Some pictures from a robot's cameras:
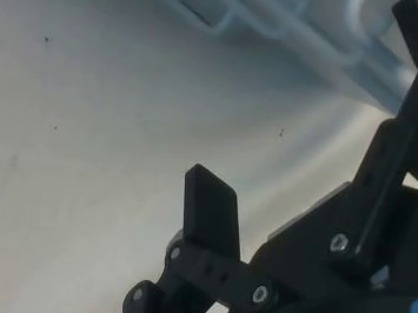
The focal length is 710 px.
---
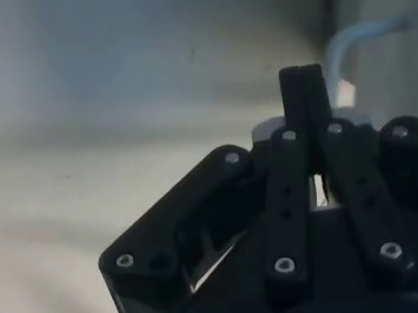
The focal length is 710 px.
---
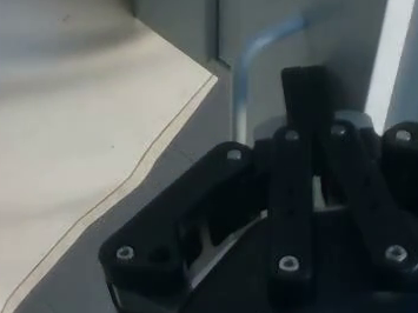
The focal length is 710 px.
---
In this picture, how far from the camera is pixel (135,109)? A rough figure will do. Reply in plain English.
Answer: In this image, the depth of pixel (135,109) is roughly 0.64 m.
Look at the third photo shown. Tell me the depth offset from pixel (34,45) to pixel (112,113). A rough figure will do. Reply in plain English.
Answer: The depth of pixel (112,113) exceeds that of pixel (34,45) by 0.10 m.
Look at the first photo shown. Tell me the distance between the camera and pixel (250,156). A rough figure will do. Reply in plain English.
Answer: The depth of pixel (250,156) is 0.55 m.
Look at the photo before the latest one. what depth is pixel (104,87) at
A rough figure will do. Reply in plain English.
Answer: The distance between the camera and pixel (104,87) comes out to 0.49 m.
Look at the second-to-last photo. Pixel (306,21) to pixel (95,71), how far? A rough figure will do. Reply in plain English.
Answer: As the crow flies, pixel (306,21) to pixel (95,71) is 0.18 m.
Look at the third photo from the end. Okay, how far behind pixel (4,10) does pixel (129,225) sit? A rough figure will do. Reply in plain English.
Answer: The additional distance from the camera to pixel (129,225), beyond pixel (4,10), is 0.07 m.
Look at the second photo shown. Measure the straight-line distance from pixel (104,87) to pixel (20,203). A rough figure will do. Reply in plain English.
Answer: As the crow flies, pixel (104,87) to pixel (20,203) is 0.10 m.
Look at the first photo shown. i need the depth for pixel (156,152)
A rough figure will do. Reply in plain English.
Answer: Looking through the camera, pixel (156,152) is about 0.52 m away.
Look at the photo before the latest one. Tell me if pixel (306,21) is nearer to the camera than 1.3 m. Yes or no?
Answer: yes
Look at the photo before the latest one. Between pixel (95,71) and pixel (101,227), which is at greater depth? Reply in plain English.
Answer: Comparing pixel (101,227) and pixel (95,71), the more distant object is pixel (101,227).
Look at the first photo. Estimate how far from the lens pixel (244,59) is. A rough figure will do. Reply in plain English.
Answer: The camera sees pixel (244,59) at a depth of 0.52 m.
